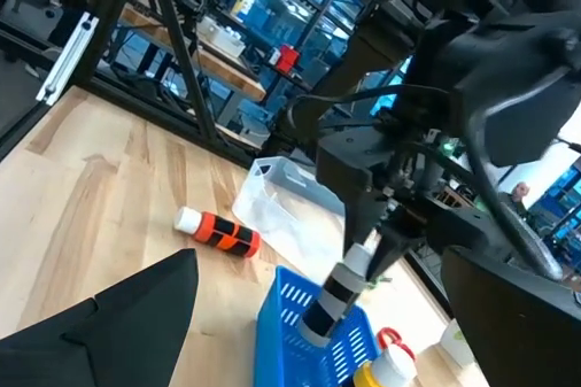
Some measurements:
Q: You're trying to reach the bottle at x=216, y=231. Move left or right? Format: JSON
A: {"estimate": "left"}
Q: How much more forward travel do the fingers need to be level with the blue basket at x=302, y=371, in mm? Format: JSON
A: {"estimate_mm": 178}
Q: Please say whether the white cap at x=392, y=368 lies to the right of the robot's hand. Format: JSON
A: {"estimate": true}
Q: side-to-side offset of the blue basket at x=302, y=371 from fingertips
(Unit: mm) Format: JSON Positive means right.
A: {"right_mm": -3}
